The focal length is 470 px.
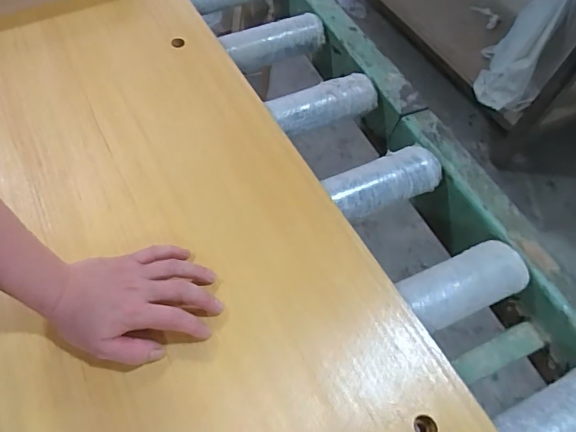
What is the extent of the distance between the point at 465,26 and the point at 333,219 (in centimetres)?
138.6

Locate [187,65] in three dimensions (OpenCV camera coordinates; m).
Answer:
(-0.136, -0.203, 0.607)

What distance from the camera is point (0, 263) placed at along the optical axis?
34.5 centimetres

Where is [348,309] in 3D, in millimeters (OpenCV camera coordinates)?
(57, 90, 497)

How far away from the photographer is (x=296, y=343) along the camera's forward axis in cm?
47.3

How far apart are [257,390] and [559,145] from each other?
5.115 feet

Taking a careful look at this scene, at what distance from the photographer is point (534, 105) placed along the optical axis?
1.416 metres

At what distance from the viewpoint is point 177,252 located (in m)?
0.473

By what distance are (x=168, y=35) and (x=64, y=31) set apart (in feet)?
0.477

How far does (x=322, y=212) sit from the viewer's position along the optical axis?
547 mm

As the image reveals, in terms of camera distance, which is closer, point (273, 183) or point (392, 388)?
point (392, 388)

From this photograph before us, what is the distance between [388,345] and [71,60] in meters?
0.513

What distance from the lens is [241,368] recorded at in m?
0.451

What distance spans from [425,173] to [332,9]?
33.3 cm

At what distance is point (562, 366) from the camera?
583mm

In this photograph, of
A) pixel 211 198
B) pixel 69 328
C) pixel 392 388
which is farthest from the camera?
pixel 211 198

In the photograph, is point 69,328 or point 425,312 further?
point 425,312

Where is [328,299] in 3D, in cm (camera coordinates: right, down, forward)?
(3.7, 8.2, 50.1)

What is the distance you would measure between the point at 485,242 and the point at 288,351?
28.4cm

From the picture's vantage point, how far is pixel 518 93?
4.695 ft

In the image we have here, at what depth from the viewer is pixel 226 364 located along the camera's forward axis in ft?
1.473

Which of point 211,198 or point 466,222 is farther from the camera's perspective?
point 466,222

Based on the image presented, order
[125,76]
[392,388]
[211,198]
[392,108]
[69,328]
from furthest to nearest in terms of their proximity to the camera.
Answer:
[392,108], [125,76], [211,198], [392,388], [69,328]
